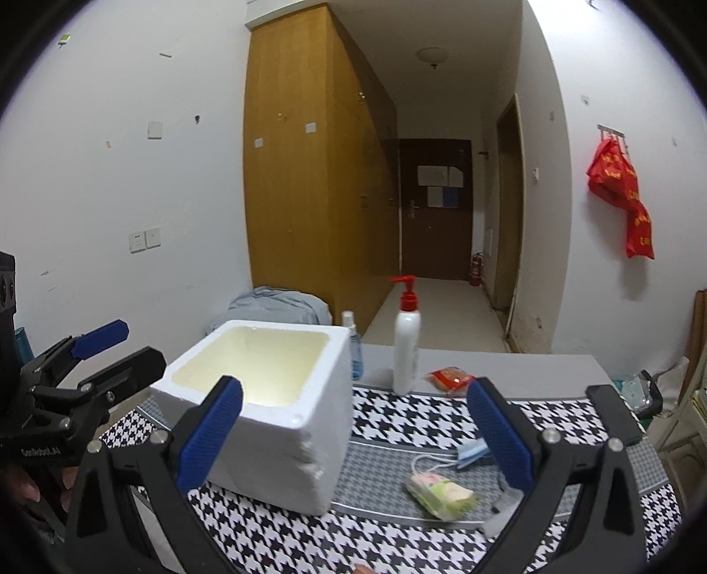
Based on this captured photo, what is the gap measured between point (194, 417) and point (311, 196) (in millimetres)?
1508

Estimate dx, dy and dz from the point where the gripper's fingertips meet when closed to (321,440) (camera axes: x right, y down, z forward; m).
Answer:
(-0.030, 0.086, 0.085)

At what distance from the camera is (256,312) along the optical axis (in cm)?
143.7

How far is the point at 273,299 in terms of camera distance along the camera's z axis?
160.0cm

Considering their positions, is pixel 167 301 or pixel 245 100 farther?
pixel 245 100

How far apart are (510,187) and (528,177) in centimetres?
81.9

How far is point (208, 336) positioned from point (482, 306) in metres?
2.974

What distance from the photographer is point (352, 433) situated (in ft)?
1.194

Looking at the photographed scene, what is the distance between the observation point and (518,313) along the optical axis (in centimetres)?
183.7

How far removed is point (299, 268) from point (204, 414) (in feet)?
5.157

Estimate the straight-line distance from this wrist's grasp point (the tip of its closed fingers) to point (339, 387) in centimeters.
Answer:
15.8

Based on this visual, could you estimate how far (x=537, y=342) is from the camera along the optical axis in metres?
1.379

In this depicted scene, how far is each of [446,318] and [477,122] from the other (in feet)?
9.266

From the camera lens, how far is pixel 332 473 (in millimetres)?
251

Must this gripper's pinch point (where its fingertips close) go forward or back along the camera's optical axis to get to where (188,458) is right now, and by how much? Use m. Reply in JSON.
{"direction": "back", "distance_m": 0.070}

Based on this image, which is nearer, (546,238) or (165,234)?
(165,234)

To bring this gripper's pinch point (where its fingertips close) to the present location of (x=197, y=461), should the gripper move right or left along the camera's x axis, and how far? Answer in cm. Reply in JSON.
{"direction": "left", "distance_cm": 5.1}

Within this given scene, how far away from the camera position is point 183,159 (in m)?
1.039

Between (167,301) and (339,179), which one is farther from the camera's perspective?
(339,179)

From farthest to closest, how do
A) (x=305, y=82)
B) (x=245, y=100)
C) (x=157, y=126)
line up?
(x=245, y=100) → (x=305, y=82) → (x=157, y=126)

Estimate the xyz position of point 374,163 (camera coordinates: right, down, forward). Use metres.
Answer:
(0.181, -1.252, 2.242)

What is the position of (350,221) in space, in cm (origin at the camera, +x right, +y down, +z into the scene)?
(-2.7, -53.4, 178.7)

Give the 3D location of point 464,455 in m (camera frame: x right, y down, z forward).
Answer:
(0.138, 0.195, 0.279)

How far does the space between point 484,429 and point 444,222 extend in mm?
3889

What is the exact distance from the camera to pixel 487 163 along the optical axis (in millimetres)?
2816

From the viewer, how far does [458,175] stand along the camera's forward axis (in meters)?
3.299

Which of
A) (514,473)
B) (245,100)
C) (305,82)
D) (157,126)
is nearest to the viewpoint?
(514,473)
